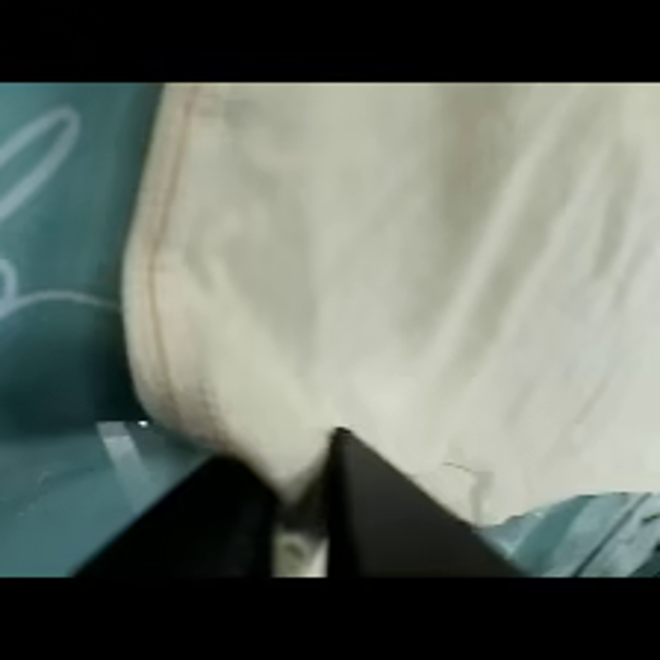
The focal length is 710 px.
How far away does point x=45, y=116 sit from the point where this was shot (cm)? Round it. ~10 cm
